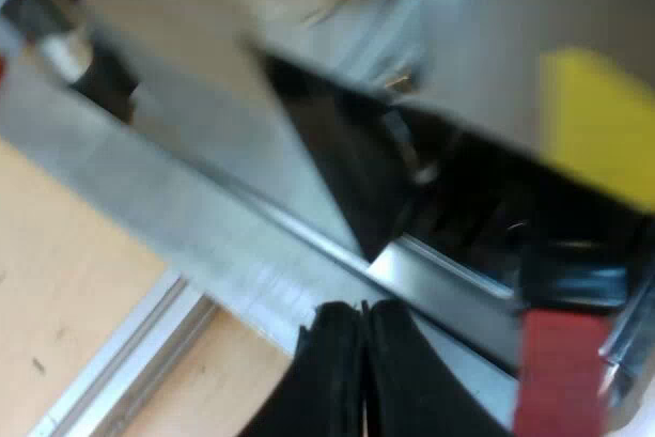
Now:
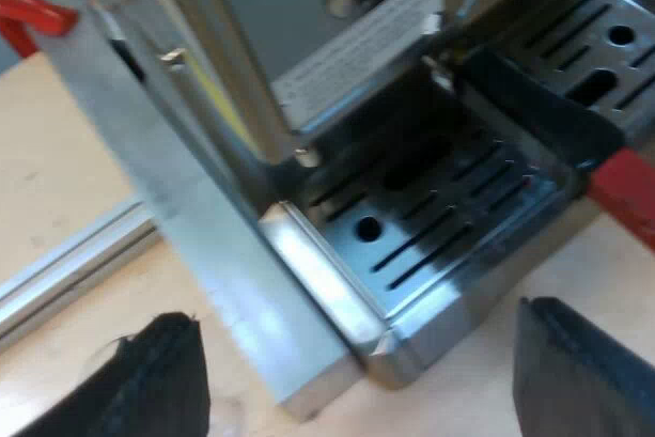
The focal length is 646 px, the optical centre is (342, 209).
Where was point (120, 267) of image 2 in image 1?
[172, 369]
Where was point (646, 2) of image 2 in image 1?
out of view
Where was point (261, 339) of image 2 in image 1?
hidden
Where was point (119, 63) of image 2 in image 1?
[84, 106]
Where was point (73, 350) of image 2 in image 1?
out of view
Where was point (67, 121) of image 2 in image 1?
[23, 196]
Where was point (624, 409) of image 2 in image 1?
on the gripper
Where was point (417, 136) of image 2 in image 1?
hidden
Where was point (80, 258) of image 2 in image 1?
[123, 375]
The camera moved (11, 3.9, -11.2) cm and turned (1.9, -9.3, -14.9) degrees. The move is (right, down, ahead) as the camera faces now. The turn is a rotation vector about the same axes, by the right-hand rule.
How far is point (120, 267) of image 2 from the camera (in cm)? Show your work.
Match in image 1: (172, 369)
Lens distortion: small
Without the rotation = (172, 369) rotated by (-1.9, 9.3, 14.9) degrees = (242, 351)
Disparity in x = 242 − 120 = 122 px
Pixels from centre = 242 − 342 = -100 px
Depth = (focal length × move right − pixels from centre × move ahead) / disparity = (646 × 11 − (-100) × (-11.2)) / 122 = (7106 − 1120) / 122 = 5986 / 122 = 49.1 cm
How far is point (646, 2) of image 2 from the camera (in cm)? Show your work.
Match in image 1: out of view, so can't triangulate
Depth ≈ 44.8 cm
